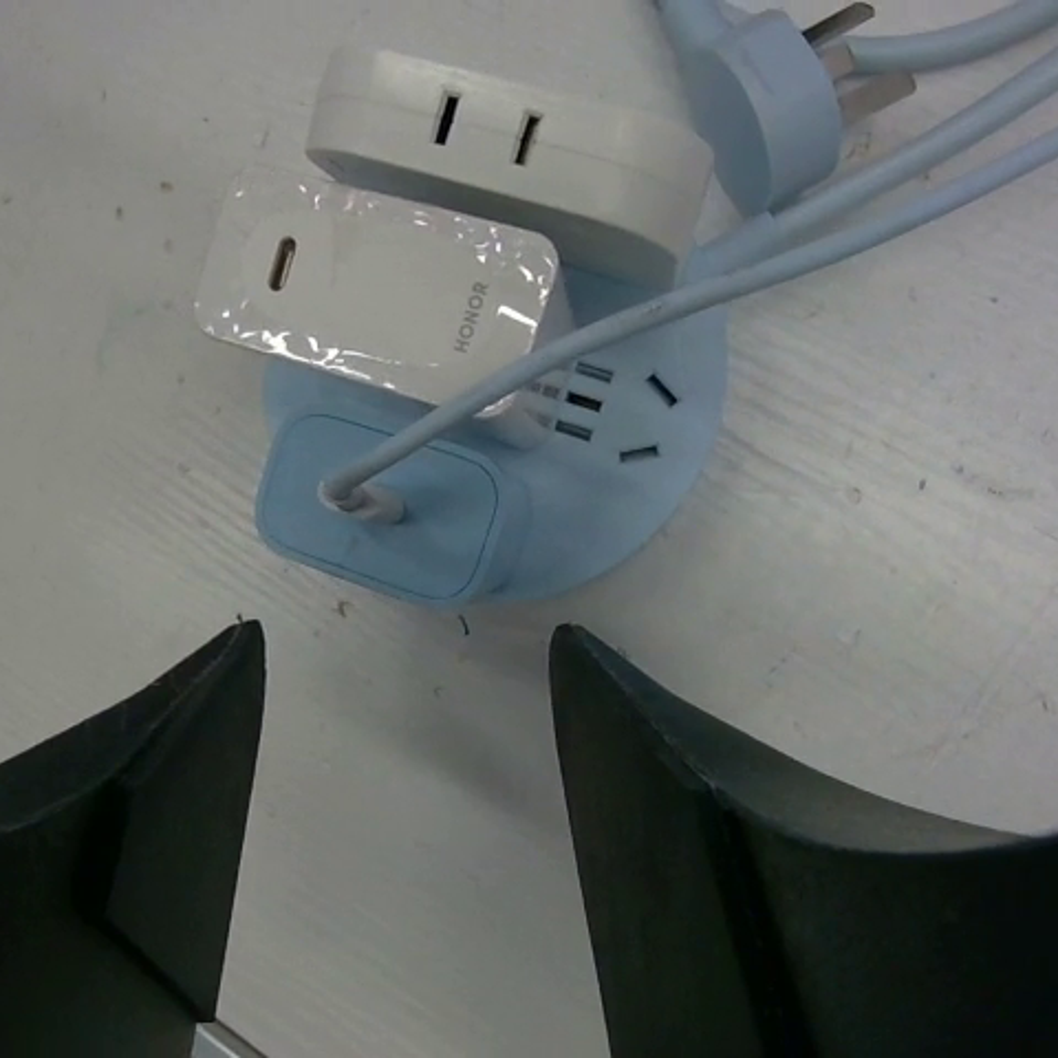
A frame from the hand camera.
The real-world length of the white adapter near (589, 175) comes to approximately 6.1 cm.
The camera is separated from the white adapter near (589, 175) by 12.3 cm.
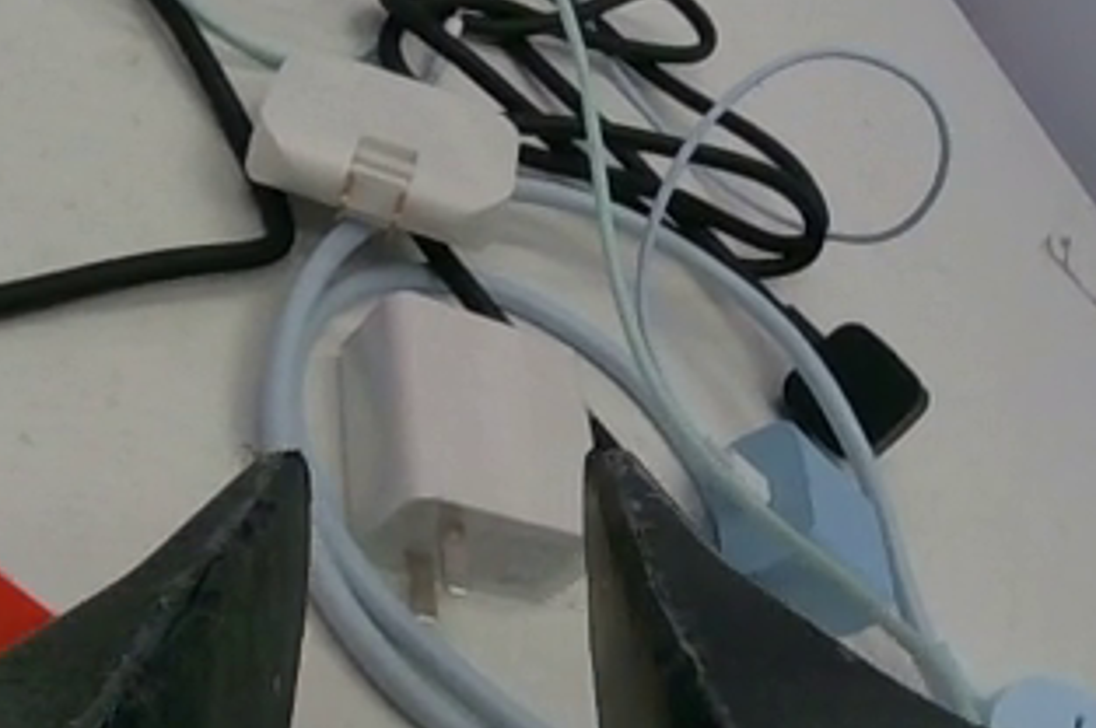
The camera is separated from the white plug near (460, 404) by 30.0 cm.
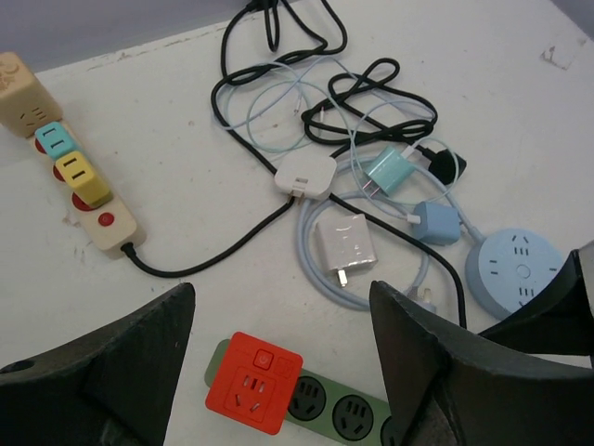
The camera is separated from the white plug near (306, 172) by 41.2 cm.
